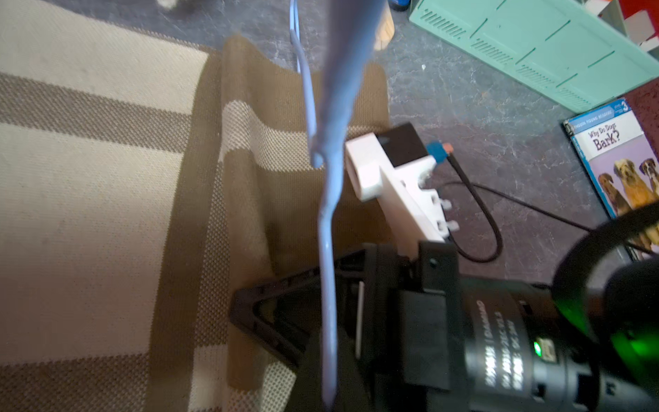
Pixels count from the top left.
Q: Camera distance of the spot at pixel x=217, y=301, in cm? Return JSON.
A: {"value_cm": 14.9}
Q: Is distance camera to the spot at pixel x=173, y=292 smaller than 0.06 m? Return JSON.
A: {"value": false}
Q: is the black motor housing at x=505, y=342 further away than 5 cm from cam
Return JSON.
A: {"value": true}
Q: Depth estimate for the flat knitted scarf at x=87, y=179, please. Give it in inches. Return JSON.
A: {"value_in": 5.5}
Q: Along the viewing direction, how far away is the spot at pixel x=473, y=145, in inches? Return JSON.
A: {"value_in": 10.9}
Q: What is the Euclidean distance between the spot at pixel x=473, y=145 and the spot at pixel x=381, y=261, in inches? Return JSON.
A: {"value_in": 9.6}
